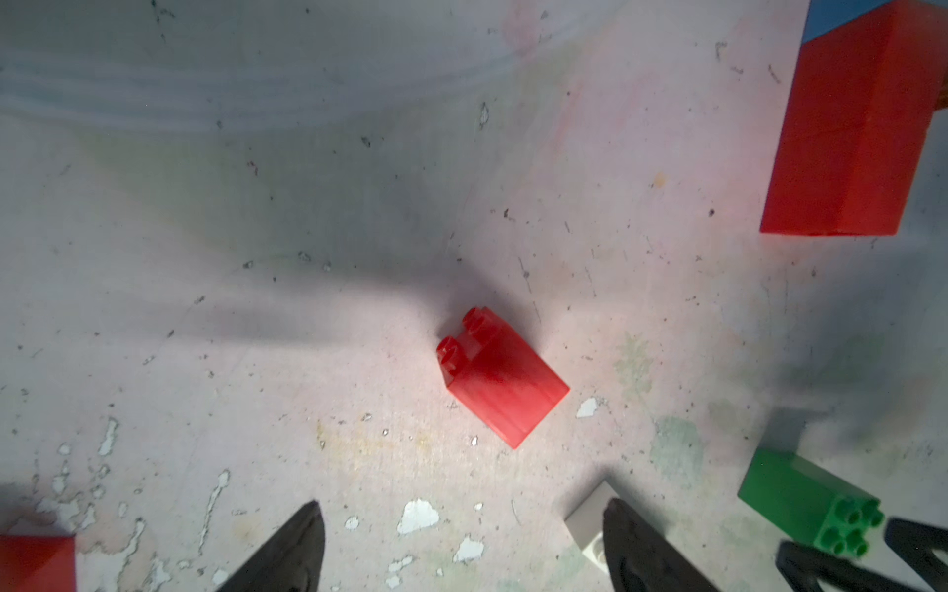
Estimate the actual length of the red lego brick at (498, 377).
~4.5 cm
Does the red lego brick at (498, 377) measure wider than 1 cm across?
yep
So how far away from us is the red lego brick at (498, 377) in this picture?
~12.3 cm
